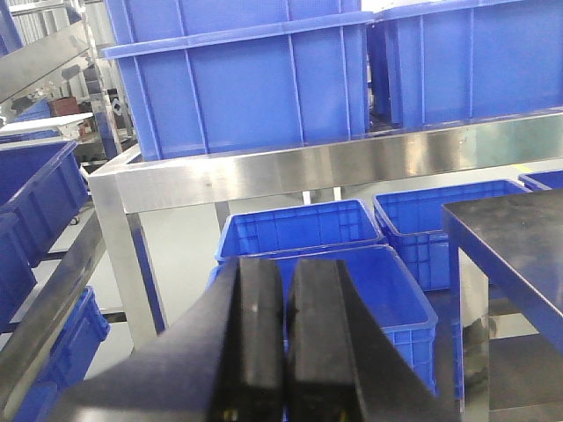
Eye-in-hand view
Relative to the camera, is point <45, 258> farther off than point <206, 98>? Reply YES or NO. YES
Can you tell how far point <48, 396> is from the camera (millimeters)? 942
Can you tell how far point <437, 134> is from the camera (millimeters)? 542
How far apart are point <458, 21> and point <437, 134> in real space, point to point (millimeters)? 156
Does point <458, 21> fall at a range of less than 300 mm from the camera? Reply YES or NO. NO
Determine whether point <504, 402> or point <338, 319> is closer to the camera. point <338, 319>
